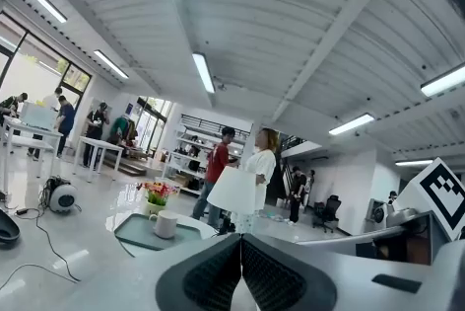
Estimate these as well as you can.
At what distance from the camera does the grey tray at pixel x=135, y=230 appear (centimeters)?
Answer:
48.7 cm, roughly.
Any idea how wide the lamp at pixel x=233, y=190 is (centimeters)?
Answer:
That'd be about 16.7 cm.
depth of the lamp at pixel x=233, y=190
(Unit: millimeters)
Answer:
Around 590 mm.
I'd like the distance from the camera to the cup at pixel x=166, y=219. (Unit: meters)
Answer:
About 0.516 m.
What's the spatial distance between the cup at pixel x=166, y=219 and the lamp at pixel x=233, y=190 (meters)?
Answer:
Around 0.289 m, point to point.
